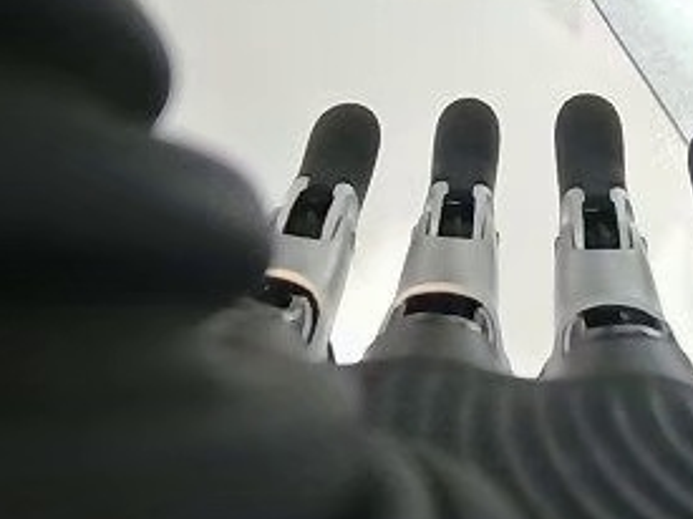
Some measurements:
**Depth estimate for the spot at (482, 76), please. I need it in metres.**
Somewhere near 0.283 metres.

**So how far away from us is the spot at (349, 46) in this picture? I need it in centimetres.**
I'd say 22.8 centimetres.

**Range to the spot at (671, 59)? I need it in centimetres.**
48.4 centimetres.

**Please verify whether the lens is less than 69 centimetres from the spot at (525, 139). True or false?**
true

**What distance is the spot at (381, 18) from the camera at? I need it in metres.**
Maybe 0.246 metres.

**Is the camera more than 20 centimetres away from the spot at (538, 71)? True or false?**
true

